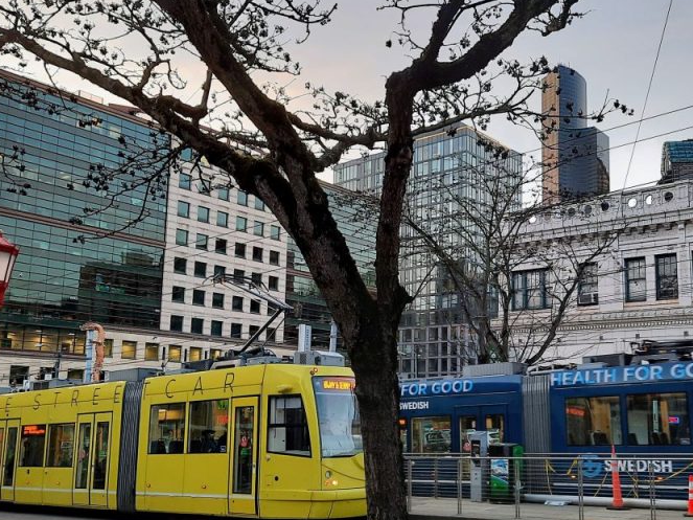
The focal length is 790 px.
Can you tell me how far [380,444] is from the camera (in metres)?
5.54

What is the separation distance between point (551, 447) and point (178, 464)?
9045 mm

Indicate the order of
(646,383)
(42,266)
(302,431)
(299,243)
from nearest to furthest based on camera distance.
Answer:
(299,243) < (302,431) < (646,383) < (42,266)

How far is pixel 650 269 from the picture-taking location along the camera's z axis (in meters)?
33.9

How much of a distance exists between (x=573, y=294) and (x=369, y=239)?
9.91 meters

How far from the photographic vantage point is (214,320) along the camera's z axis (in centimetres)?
7948

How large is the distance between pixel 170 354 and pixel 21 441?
53553mm

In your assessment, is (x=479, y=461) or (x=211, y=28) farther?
(x=479, y=461)

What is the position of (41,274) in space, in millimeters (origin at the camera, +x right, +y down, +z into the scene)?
(-25041, 1252, 66319)

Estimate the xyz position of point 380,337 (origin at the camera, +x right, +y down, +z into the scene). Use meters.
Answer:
(0.25, 0.56, 5.67)

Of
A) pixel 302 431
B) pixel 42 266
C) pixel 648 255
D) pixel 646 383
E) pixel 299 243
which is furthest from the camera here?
pixel 42 266

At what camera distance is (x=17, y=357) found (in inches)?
2559

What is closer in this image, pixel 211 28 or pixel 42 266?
pixel 211 28

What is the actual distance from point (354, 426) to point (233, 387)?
264cm

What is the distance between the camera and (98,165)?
8311 mm

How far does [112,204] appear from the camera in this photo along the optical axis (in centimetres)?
894

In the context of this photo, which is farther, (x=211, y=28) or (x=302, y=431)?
(x=302, y=431)

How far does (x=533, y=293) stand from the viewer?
3666 cm

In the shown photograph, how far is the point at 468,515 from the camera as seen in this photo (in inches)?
629

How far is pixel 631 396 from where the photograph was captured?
18.0 meters

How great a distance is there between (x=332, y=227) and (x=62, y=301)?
66238 mm

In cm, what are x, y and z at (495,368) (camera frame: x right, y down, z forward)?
(401, 292, 2105)

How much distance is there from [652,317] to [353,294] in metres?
30.3
